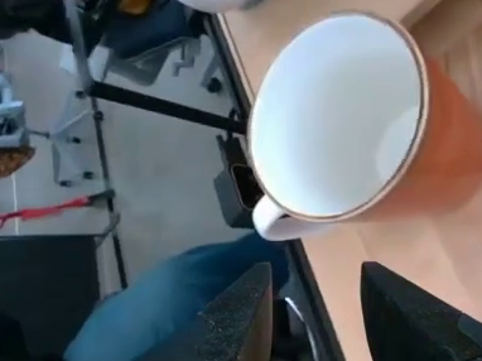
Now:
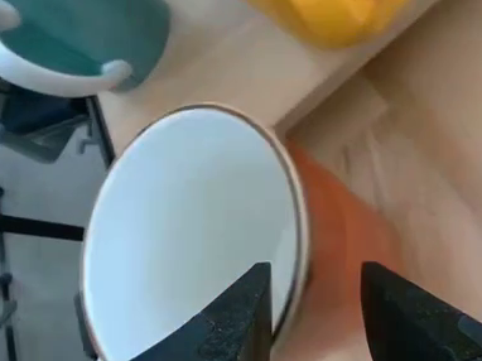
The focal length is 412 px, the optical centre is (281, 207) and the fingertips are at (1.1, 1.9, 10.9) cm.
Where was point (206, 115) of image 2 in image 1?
[352, 20]
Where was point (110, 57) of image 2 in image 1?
out of view
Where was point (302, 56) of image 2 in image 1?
out of view
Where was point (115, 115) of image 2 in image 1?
[241, 30]
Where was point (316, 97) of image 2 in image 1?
[424, 7]
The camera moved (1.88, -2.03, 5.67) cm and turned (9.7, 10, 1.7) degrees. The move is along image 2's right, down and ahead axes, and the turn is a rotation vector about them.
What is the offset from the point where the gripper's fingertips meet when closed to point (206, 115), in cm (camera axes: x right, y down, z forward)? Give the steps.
Match in image 1: (352, 20)
Lens distortion: small
Without the rotation = (352, 20) rotated by (-9.7, -10, -1.7) degrees = (273, 100)
Disparity in x = 273 - 206 = 67 px
Pixels from centre = 273 - 281 = -8 px
Depth = (focal length * move right - pixels from centre * move ahead) / disparity = (412 * 1.88 - (-8) * 5.67) / 67 = (774.56 - (-45.36)) / 67 = 819.92 / 67 = 12.2 cm
Right of the camera = (x - centre x) * depth / focal length = (206 - 281) * 12.2 / 412 = -2.2 cm
Down from the camera = (y - centre y) * depth / focal length = (115 - 207) * 12.2 / 412 = -2.7 cm
Offset = (right, down, depth) - fingertips = (-2.2, -2.7, 12.2) - (1.1, 1.9, 10.9) = (-3.3, -4.6, 1.3) cm
Between the fingers? no
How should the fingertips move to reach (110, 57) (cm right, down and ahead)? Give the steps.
Match in image 1: out of view, so can't triangulate
Estimated depth ~ 24.3 cm
Right of the camera = (x - centre x) * depth / focal length = (110 - 281) * 24.3 / 412 = -10.1 cm
Down from the camera = (y - centre y) * depth / focal length = (57 - 207) * 24.3 / 412 = -8.8 cm
Offset = (right, down, depth) - fingertips = (-10.1, -8.8, 24.3) - (1.1, 1.9, 10.9) = (-11.2, -10.7, 13.4) cm
Between the fingers? no
